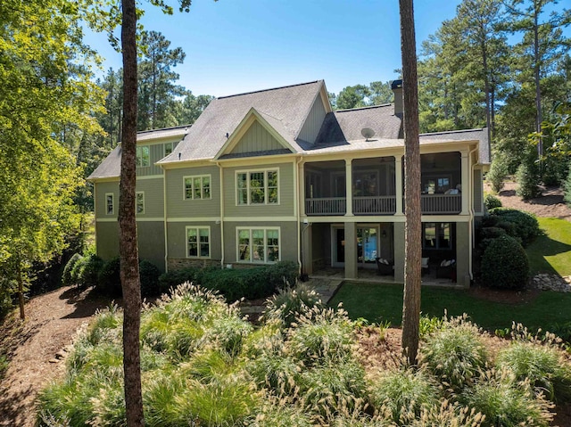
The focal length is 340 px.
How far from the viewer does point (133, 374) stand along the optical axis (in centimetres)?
493

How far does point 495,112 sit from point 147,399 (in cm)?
4678

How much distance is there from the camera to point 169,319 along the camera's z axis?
904cm

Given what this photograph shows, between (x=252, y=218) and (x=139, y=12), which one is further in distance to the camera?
(x=252, y=218)

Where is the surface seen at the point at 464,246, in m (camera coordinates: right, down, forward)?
(6.94, 1.28, 13.11)

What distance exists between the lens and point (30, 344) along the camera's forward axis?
503 inches

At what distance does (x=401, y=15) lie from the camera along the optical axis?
691 centimetres

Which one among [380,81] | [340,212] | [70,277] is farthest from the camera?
[380,81]

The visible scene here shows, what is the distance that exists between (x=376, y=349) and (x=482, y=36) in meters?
34.5

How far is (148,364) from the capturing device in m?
7.14

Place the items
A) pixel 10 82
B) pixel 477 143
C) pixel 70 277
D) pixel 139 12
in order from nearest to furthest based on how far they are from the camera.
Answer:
pixel 139 12, pixel 10 82, pixel 477 143, pixel 70 277

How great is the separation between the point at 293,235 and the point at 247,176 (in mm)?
3662

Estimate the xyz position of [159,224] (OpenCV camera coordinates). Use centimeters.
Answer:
(-722, 61, 1933)

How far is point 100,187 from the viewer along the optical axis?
75.9 feet

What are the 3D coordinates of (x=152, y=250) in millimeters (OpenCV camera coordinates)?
(-7701, 2112, 19516)

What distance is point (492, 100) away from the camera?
120 feet

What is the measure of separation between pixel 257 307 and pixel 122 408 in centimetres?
692

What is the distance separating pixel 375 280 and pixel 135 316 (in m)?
11.3

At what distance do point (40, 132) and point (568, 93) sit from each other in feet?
122

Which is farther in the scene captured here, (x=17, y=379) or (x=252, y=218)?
(x=252, y=218)

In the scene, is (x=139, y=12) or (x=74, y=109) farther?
(x=74, y=109)

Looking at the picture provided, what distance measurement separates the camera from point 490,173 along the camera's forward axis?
30.8 m

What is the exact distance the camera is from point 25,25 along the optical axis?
9.02 m
